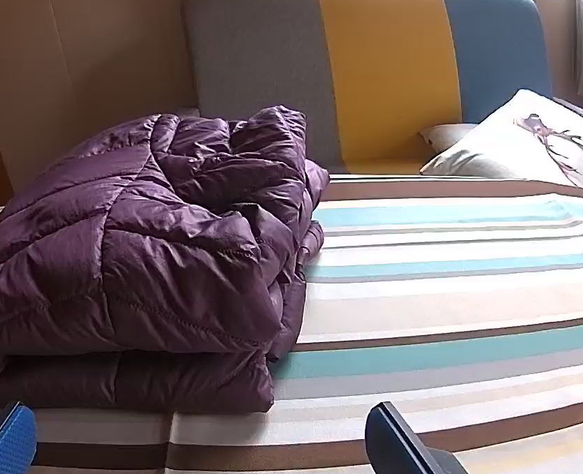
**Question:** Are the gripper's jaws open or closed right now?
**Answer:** They look open.

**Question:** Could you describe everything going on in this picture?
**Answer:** A folded, shiny purple quilted item sits on the left of a bed with a striped cover in white, brown, teal and beige. Behind it is a headboard with grey, mustard yellow and blue panels, and pillows lie on the right, one of them white with a printed design. Two blue-and-black gripper tips show at the bottom edge.

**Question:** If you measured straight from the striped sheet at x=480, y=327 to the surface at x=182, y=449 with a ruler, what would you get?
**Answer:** 0.215 m

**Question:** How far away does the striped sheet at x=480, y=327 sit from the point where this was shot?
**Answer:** 0.282 m

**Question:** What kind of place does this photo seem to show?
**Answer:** It shows the top of a bed in what looks like a bedroom.

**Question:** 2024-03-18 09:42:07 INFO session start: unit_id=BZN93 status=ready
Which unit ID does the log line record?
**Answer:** The log line records the unit ID BZN93.

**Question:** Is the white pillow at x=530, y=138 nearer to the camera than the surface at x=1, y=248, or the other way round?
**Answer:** the surface at x=1, y=248

